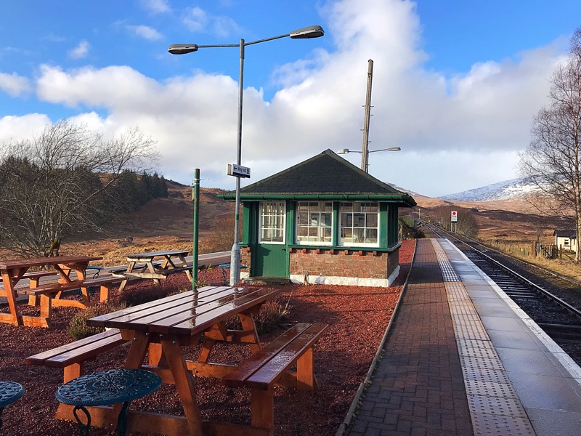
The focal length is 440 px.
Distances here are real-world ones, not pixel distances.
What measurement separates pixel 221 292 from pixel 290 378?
132 centimetres

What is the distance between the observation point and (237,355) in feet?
18.4

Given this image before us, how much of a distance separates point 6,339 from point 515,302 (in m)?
10.4

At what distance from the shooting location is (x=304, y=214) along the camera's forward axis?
40.2 ft

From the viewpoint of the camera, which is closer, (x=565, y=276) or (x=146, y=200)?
(x=565, y=276)

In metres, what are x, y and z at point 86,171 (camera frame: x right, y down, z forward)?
(-7.58, -1.72, 16.53)

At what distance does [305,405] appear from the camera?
13.3 ft

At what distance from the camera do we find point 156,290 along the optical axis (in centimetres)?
931

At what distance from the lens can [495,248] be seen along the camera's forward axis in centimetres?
3616

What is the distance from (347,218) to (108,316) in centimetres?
892

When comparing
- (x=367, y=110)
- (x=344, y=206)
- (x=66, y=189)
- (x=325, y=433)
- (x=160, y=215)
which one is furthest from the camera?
(x=160, y=215)

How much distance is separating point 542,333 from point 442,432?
452 centimetres

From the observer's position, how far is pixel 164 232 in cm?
5266

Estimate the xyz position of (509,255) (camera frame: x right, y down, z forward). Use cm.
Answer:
(1390, 237, 2822)

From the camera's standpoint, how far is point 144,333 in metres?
3.50

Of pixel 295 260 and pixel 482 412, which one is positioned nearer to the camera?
pixel 482 412

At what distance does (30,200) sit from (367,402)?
14866 mm

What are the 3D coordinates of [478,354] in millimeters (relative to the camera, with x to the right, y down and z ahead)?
(2473, 1804, 5855)

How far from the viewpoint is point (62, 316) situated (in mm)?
7691

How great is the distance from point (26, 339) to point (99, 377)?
13.0ft

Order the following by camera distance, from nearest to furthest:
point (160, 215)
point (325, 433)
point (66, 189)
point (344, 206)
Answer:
point (325, 433)
point (344, 206)
point (66, 189)
point (160, 215)

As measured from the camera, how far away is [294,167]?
13227mm

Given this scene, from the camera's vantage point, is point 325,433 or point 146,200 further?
point 146,200
